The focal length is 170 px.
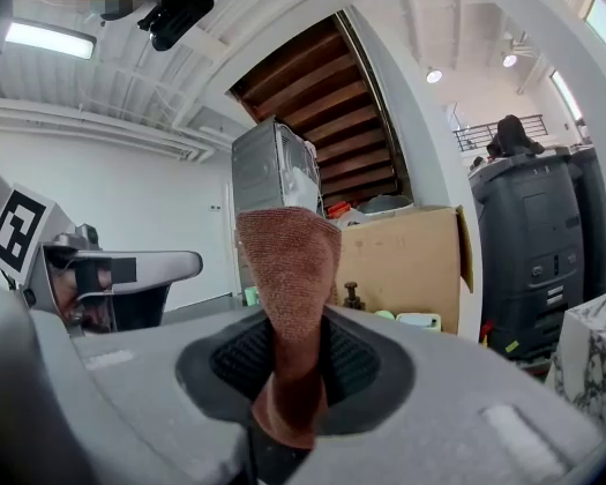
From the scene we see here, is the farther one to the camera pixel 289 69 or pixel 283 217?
pixel 289 69

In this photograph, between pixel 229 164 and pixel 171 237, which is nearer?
pixel 171 237

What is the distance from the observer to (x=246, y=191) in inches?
45.58

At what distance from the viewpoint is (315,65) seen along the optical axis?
113.3 centimetres

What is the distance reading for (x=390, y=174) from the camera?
2.051m

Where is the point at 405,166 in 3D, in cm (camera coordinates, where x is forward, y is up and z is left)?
(193.0, 93.0, -133.4)

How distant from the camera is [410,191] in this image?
6.591 feet

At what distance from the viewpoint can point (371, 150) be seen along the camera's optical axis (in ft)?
6.316

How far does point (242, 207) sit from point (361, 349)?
1237 mm

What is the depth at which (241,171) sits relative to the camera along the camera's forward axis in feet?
3.846

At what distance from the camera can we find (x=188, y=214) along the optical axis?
7.350 feet

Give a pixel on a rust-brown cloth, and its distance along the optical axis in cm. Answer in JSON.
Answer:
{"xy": [289, 261], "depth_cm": 8.8}

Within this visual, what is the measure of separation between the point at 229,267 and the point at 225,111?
2295 millimetres

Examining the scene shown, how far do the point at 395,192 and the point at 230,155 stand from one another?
287.4 centimetres

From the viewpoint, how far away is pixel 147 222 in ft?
5.819

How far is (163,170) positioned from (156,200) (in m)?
0.458

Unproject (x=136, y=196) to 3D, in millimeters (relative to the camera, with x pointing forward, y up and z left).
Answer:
(1641, 513, 2127)

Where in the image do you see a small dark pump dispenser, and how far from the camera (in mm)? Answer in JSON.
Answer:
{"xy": [354, 298], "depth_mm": 491}

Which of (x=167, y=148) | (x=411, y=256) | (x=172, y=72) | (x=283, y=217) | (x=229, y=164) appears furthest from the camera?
(x=229, y=164)
